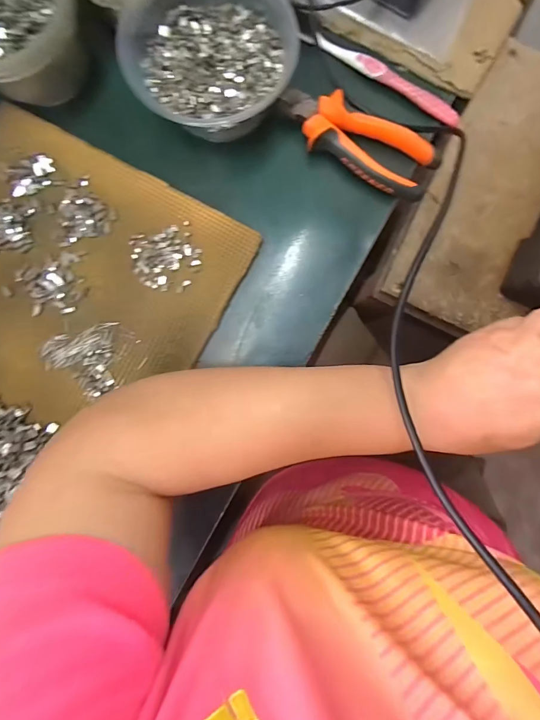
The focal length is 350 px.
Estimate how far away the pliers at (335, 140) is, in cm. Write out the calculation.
Opposite edges: (278, 105), (423, 188)
True size across the line of sight ≈ 15.1 cm
Size in pixels = √((423 - 278)² + (188 - 105)²) = 167 px
Depth = focal length · true size / size in pixels = 350 · 15.1 / 167 = 31.6 cm
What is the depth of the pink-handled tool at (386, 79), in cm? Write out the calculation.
Opposite edges: (315, 33), (459, 123)
True size across the line of sight ≈ 15.8 cm
Size in pixels = √((459 - 315)² + (123 - 33)²) = 170 px
Depth = focal length · true size / size in pixels = 350 · 15.8 / 170 = 32.5 cm
